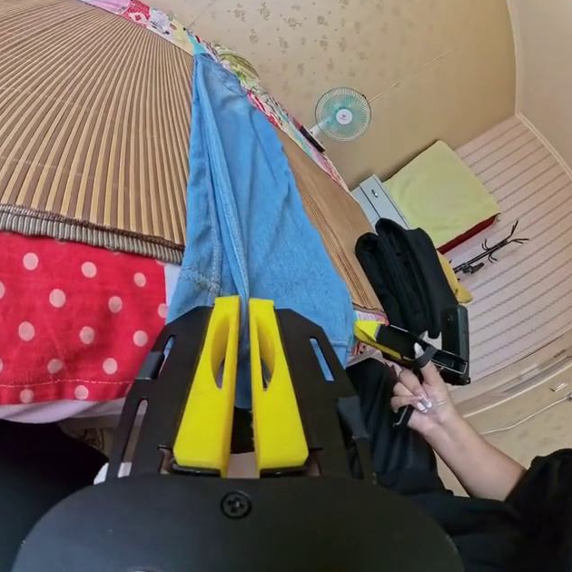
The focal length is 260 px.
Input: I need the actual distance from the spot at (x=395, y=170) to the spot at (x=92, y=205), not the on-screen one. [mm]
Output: ~2722 mm.
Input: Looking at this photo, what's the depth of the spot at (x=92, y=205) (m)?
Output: ~0.115 m.
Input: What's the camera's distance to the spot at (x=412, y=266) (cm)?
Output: ~63.9 cm.
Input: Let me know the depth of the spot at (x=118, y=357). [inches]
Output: ~4.3 in.
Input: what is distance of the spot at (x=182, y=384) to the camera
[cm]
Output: ~7.4 cm.
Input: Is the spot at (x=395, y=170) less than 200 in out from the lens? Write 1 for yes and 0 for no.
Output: 1
